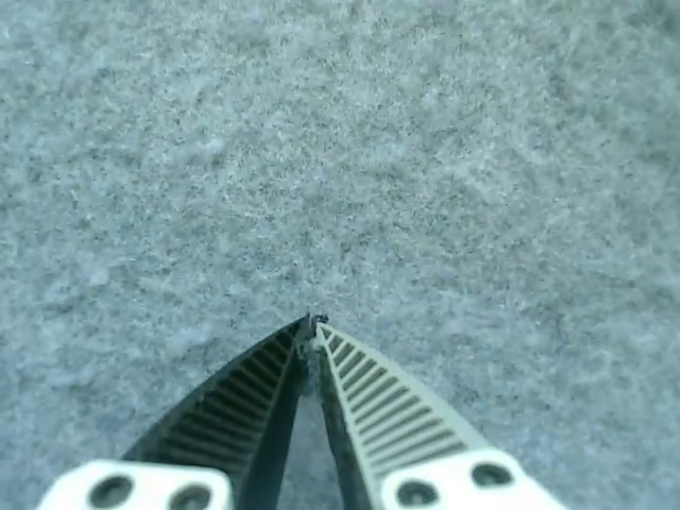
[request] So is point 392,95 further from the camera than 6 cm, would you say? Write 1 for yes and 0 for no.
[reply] 1
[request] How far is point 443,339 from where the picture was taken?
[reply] 13.6 cm
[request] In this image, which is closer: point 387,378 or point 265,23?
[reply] point 387,378
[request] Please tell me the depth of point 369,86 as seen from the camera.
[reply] 14.3 cm
